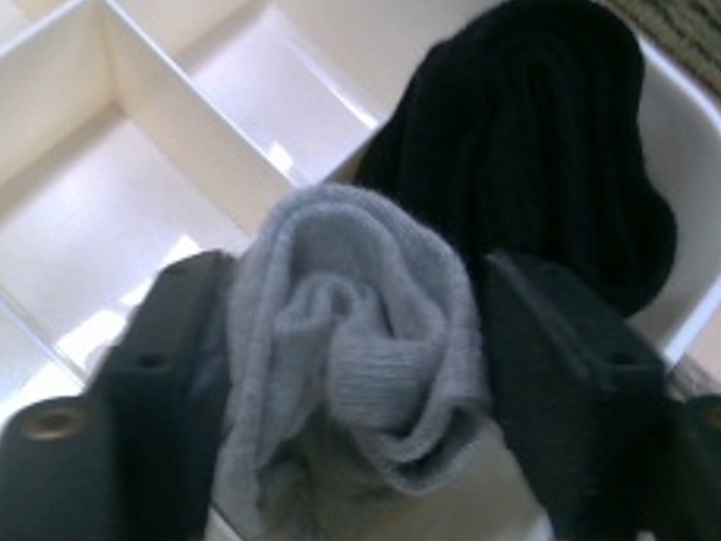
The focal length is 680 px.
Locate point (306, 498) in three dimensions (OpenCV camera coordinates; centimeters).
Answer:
(-1.0, 4.1, 12.4)

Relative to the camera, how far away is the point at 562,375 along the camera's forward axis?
0.076 metres

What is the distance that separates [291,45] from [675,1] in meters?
0.124

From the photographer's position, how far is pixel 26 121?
15.4 cm

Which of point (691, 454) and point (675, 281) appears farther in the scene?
point (675, 281)

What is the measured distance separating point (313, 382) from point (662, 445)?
45mm

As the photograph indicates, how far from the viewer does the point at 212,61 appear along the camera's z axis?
0.634ft

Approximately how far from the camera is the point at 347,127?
198 millimetres

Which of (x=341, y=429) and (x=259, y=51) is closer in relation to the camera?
(x=341, y=429)

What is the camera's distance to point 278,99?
7.68 inches

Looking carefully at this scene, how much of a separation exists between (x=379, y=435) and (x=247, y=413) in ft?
0.059

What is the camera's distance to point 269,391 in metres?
0.095

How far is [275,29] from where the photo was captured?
0.200 metres

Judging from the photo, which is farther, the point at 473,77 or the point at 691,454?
the point at 473,77

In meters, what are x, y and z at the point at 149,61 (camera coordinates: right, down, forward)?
(-0.046, -0.046, 0.145)

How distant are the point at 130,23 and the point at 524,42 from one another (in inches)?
3.13

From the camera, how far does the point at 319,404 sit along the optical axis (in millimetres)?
99

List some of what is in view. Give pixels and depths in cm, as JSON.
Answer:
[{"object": "black sock", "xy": [543, 139], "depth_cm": 12.9}, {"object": "rolled grey sock", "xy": [351, 356], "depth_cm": 9.3}, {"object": "divided organiser", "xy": [709, 149], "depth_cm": 13.6}]
